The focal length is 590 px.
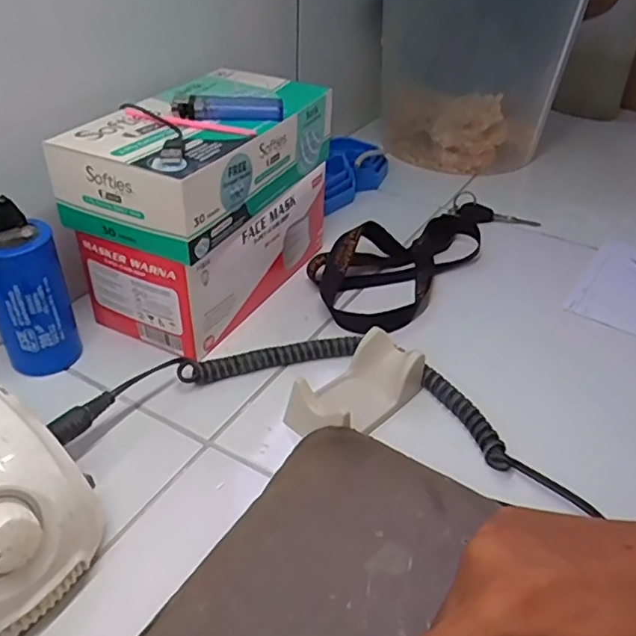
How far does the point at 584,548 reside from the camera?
0.232 metres

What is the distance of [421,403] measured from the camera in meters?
0.416

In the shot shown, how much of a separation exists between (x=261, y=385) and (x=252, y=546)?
0.129 metres

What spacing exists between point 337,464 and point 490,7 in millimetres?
589

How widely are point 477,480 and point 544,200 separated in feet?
2.520

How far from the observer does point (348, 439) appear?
0.361 metres

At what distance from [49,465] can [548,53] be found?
2.324ft

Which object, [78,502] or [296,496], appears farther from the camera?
[296,496]

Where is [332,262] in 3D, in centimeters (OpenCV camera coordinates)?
(1.3, -4.7, 50.6)

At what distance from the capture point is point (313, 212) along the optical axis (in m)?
0.538

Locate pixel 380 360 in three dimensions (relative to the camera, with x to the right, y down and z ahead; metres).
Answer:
(0.044, 0.030, 0.419)

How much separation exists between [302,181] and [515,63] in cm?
41.2

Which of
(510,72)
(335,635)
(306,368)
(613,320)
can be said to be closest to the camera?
(335,635)

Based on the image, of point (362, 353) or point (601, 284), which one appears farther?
point (601, 284)

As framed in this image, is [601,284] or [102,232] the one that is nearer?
[102,232]

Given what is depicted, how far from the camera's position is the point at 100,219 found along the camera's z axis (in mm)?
396

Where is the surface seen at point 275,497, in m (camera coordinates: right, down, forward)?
(-0.025, 0.103, 0.342)

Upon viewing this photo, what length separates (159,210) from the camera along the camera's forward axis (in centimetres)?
36.8

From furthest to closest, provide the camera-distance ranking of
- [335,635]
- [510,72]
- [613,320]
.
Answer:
[510,72], [613,320], [335,635]

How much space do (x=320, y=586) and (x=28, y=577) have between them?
13.8 cm

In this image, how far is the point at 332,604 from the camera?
29.6 cm

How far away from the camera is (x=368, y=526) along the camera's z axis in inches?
13.05

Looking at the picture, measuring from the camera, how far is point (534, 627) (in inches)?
8.21
